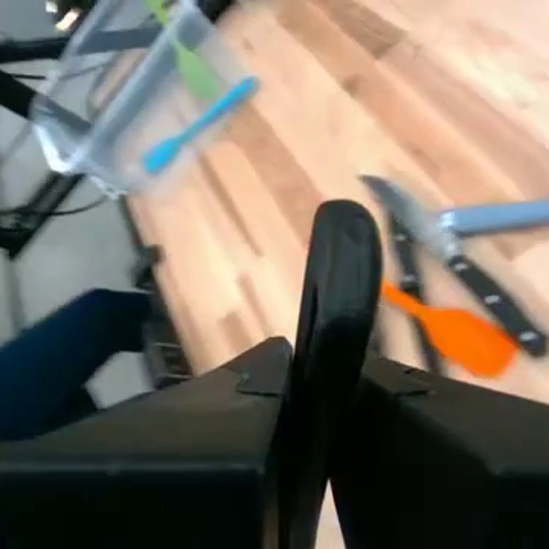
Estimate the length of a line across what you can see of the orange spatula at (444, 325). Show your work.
Actual span ≈ 3.3 cm
Opposite edges: (433, 343), (455, 309)
Apparent span = √((455 - 433)² + (343 - 309)²) = 40 px
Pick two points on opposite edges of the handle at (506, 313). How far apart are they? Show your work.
Actual span ≈ 9.6 cm
Opposite edges: (454, 258), (545, 353)
Apparent span = √((545 - 454)² + (353 - 258)²) = 132 px
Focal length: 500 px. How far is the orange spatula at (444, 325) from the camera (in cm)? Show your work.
Depth = focal length × actual span / apparent span = 500 × 3.3 / 40 = 41.2 cm
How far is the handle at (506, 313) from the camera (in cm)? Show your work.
Depth = focal length × actual span / apparent span = 500 × 9.6 / 132 = 36.4 cm
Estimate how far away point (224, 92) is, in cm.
63.3
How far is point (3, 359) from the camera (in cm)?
93.2
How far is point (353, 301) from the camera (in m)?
0.068
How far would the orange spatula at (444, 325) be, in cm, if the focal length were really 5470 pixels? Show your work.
Depth = focal length × actual span / apparent span = 5470 × 3.3 / 40 = 451.3 cm
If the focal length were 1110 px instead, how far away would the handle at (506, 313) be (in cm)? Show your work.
Depth = focal length × actual span / apparent span = 1110 × 9.6 / 132 = 80.7 cm
